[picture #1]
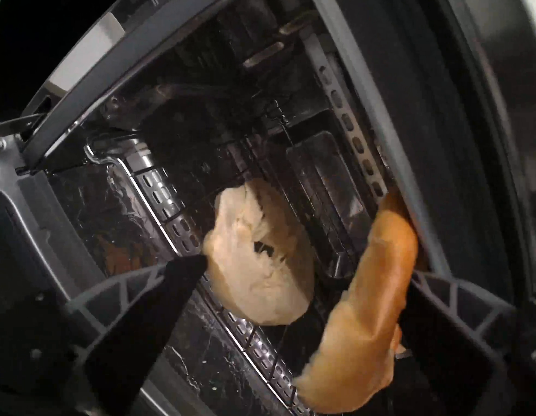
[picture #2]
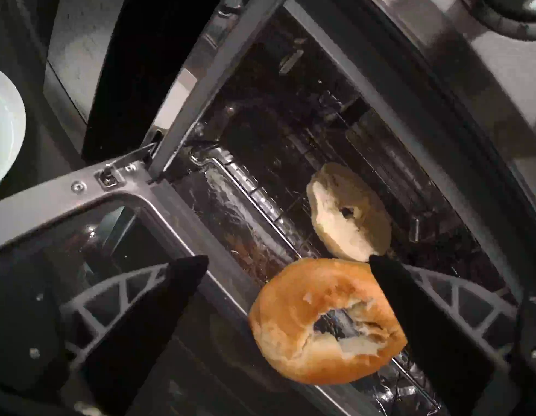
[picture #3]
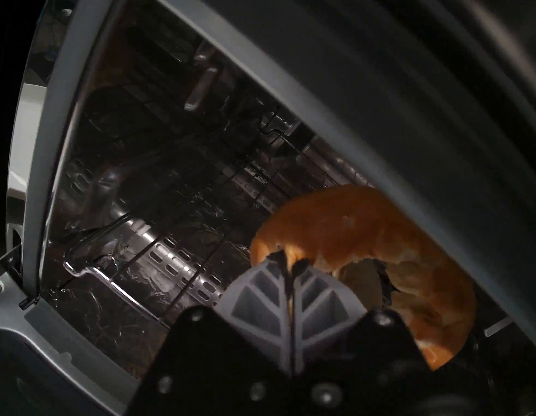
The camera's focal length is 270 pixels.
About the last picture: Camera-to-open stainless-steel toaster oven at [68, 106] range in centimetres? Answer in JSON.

{"result_cm": 7}

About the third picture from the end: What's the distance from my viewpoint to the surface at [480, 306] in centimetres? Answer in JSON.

{"result_cm": 7}

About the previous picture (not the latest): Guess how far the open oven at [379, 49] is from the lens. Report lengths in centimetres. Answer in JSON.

{"result_cm": 10}

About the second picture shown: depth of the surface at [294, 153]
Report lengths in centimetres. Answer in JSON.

{"result_cm": 37}

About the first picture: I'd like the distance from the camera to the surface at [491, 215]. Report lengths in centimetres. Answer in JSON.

{"result_cm": 7}

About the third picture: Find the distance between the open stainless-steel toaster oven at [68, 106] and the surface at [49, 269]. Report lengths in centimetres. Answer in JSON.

{"result_cm": 9}

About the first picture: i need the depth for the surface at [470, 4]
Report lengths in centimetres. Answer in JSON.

{"result_cm": 5}

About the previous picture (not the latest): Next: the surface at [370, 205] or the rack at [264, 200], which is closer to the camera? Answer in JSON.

{"result": "surface at [370, 205]"}

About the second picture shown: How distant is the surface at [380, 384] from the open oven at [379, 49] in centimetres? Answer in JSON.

{"result_cm": 32}

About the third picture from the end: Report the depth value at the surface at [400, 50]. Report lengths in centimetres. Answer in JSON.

{"result_cm": 7}

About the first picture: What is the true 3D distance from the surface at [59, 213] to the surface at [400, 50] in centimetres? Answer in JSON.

{"result_cm": 16}

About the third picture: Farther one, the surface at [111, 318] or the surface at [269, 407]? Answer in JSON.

{"result": "surface at [111, 318]"}

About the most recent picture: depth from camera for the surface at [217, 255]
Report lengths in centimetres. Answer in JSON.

{"result_cm": 22}

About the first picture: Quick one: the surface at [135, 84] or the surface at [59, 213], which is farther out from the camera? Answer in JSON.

{"result": "surface at [59, 213]"}

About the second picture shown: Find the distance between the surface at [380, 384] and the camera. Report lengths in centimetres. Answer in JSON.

{"result_cm": 27}

